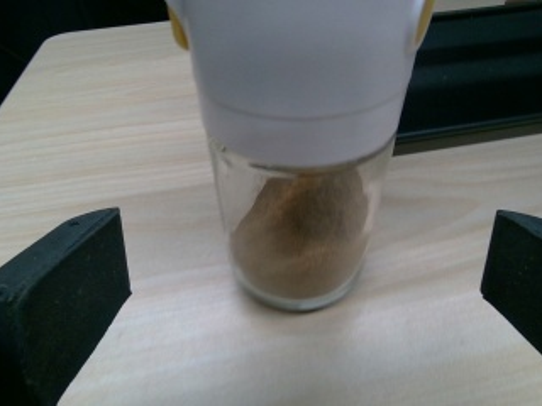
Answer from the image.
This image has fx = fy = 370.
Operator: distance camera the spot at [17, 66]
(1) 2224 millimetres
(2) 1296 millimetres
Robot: 2
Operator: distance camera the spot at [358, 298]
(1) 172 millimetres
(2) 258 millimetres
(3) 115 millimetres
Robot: 1
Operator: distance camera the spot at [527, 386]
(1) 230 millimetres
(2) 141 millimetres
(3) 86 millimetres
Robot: 2
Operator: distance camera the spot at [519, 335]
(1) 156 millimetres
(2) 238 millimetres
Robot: 1
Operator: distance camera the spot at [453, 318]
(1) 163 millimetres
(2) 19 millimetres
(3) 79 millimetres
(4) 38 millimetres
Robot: 1
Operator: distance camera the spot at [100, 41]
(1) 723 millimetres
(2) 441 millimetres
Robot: 2
